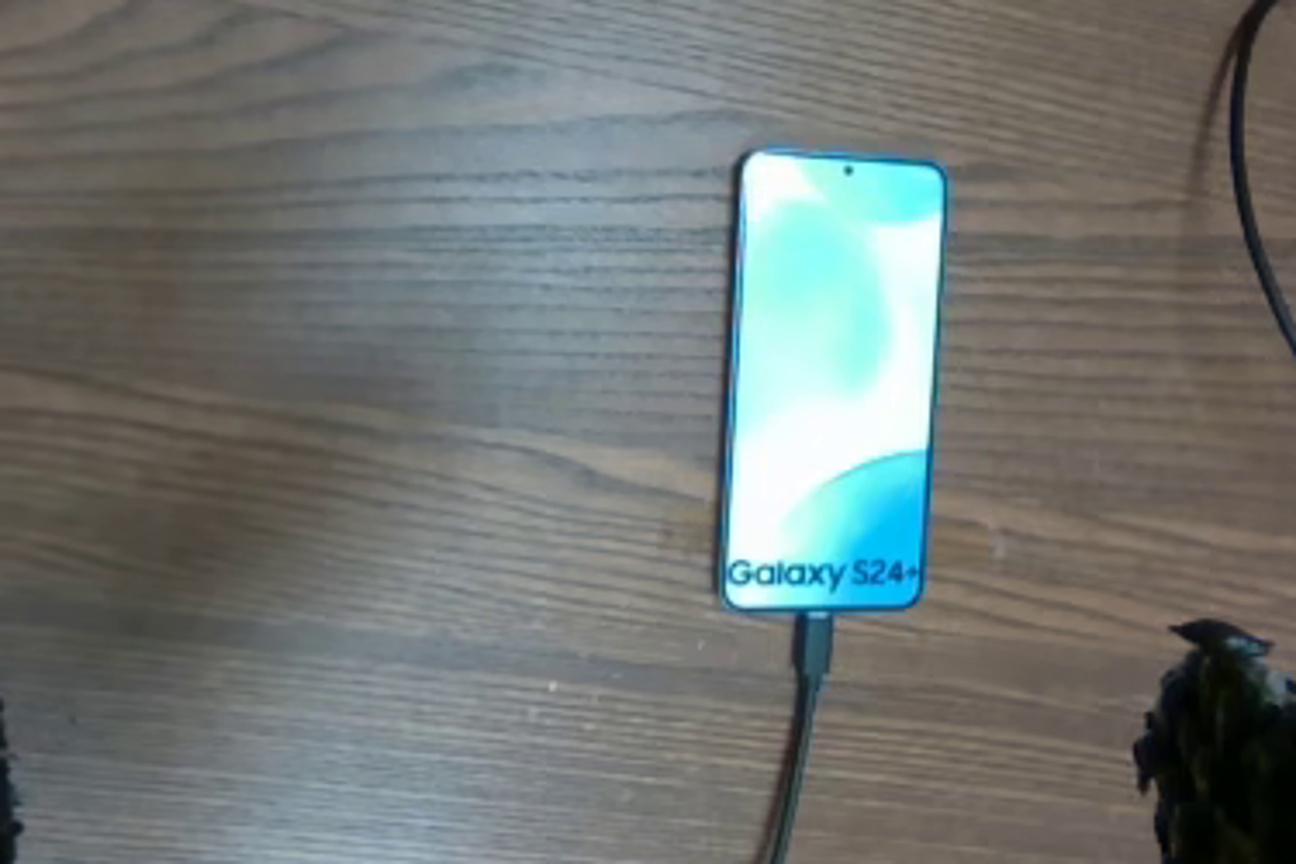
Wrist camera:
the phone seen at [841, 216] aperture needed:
7.5 cm
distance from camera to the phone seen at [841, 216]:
38.1 cm
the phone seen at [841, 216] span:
15.5 cm
